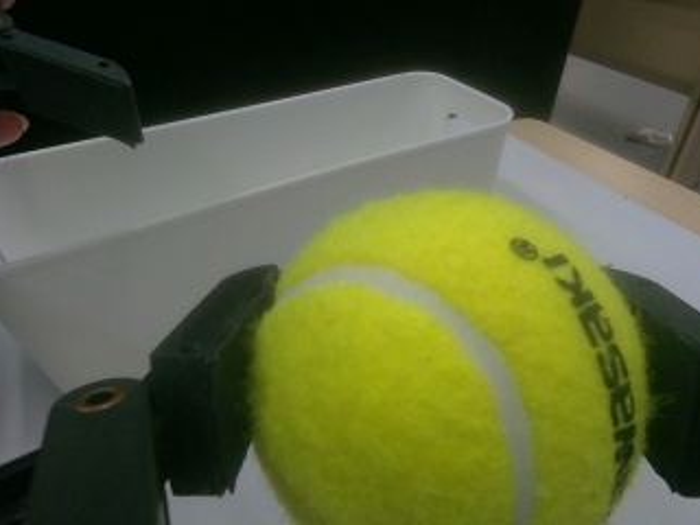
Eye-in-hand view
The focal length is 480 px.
The distance between the camera and the spot at x=204, y=86 comes out to 93.6cm.
Comparing the spot at x=202, y=160 and the spot at x=412, y=112, the smaller distance from the camera belongs to the spot at x=202, y=160.
Between the spot at x=613, y=250 and the spot at x=79, y=217, the nearer to the camera turns out to be the spot at x=79, y=217.
